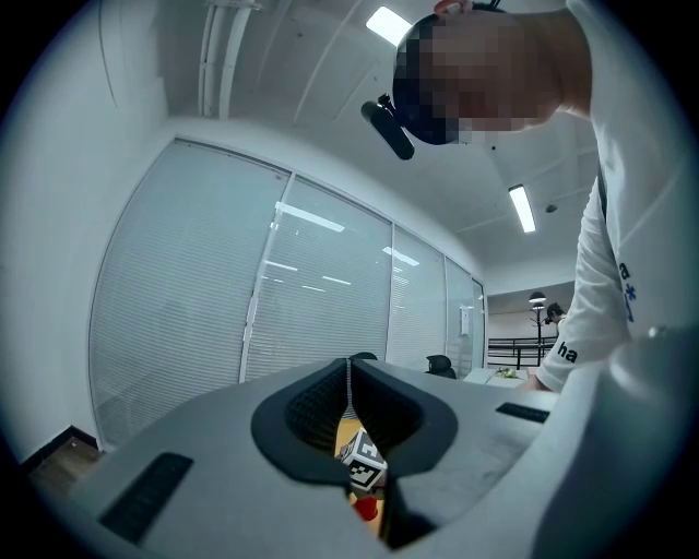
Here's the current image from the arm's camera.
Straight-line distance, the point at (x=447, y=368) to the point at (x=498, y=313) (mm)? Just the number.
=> 3668
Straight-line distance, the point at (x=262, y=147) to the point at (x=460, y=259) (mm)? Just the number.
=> 3165
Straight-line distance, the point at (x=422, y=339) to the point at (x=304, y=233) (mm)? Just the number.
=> 1576
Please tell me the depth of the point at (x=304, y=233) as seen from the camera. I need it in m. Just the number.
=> 1.161
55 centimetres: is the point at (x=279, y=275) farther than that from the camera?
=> yes
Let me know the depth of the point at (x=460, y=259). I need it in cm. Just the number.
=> 257.8
